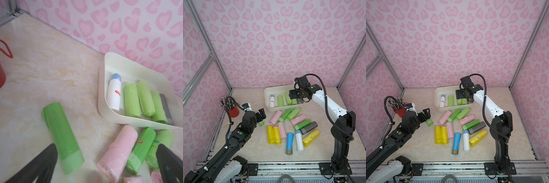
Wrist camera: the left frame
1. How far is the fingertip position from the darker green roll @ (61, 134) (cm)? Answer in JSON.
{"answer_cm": 16.8}
